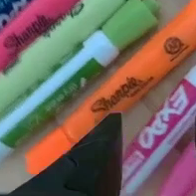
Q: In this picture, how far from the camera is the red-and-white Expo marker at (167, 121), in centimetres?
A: ~15 cm
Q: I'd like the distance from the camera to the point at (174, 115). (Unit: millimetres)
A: ~146 mm
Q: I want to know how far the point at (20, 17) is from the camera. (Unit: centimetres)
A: ~17 cm
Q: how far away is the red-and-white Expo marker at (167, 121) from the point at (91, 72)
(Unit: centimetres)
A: ~5 cm
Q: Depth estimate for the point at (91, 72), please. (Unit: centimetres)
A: ~16 cm
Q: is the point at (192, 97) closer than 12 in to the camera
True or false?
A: true
